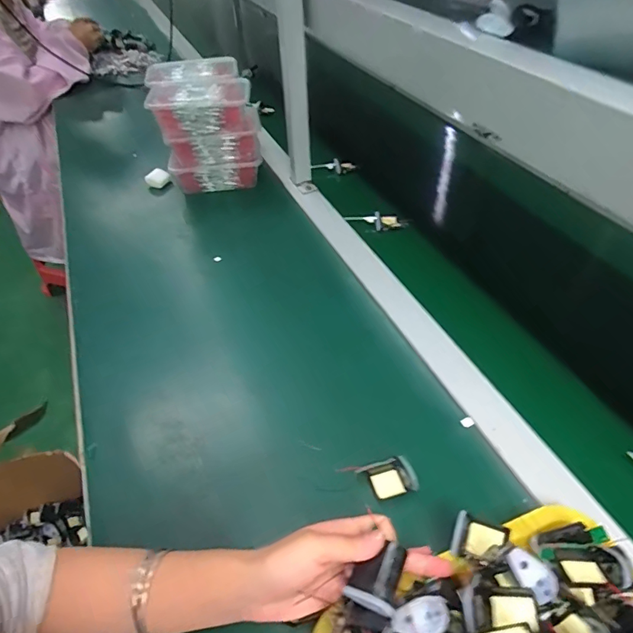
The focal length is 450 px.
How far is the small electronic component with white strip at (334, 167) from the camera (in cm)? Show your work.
Opposite edges: (310, 166), (357, 167)
Real size ≈ 9.3 cm
Size in the image = √((357 - 310)² + (167 - 166)²) = 47 px
Distance = focal length · real size / size in the image = 450 · 9.3 / 47 = 89.0 cm
